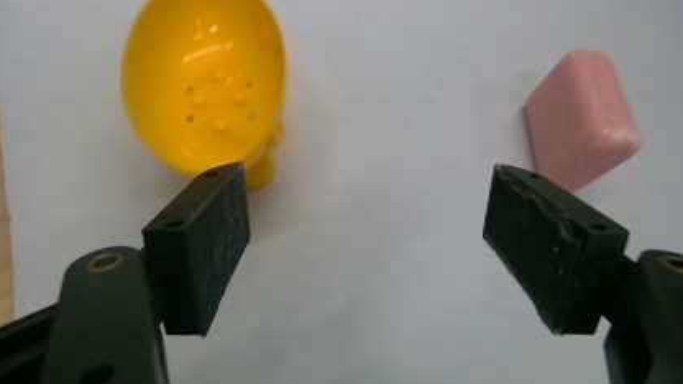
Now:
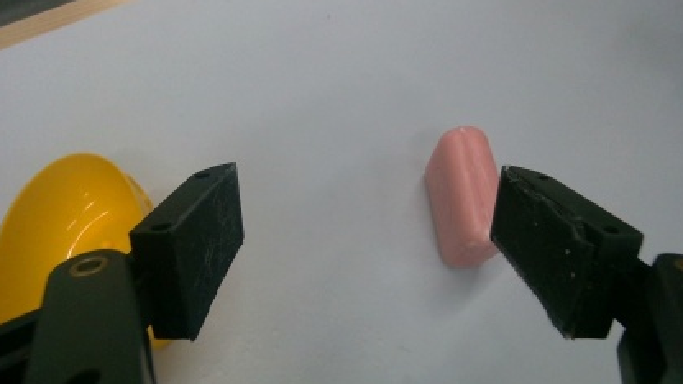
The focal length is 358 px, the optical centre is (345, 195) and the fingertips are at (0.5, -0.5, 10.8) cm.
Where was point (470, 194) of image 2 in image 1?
[597, 102]
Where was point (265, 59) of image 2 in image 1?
out of view
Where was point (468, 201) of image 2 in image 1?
[595, 107]
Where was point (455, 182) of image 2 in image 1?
[578, 92]
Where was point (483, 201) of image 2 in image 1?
[612, 110]
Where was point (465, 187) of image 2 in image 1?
[591, 97]
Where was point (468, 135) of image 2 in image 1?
[594, 56]
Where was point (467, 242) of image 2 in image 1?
[589, 143]
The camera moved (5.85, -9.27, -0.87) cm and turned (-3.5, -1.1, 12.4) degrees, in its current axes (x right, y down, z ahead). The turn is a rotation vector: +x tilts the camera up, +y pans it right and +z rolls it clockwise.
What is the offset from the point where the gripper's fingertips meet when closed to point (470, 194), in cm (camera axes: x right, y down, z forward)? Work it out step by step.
Match in image 1: (597, 102)
Lens distortion: small
Corrected for the turn = (597, 102) rotated by (3.5, 1.1, -12.4) degrees = (584, 22)
Disparity in y = 22 - 194 = -172 px
Pixels from centre = 22 - 195 = -173 px
Depth = (focal length * move down - pixels from centre * move ahead) / disparity = (358 * (-9.27) - (-173) * (-0.87)) / (-172) = (-3318.66 - 150.51) / (-172) = -3469.17 / (-172) = 20.2 cm
Right of the camera = (x - centre x) * depth / focal length = (470 - 345) * 20.2 / 358 = 7.1 cm
Down from the camera = (y - centre y) * depth / focal length = (194 - 195) * 20.2 / 358 = -0.1 cm
From the fingertips = (right, down, depth) - fingertips = (7.1, -0.1, 20.2) - (0.5, -0.5, 10.8) = (6.6, 0.4, 9.4) cm
Between the fingers? no
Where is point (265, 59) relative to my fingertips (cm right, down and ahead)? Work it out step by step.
Match in image 1: out of view, so can't triangulate
Estimated depth ≈ 30.9 cm
Right of the camera = (x - centre x) * depth / focal length = (265 - 345) * 30.9 / 358 = -6.9 cm
Down from the camera = (y - centre y) * depth / focal length = (59 - 195) * 30.9 / 358 = -11.7 cm
From the fingertips = (right, down, depth) - fingertips = (-6.9, -11.7, 30.9) - (0.5, -0.5, 10.8) = (-7.4, -11.2, 20.1) cm
Between the fingers? no
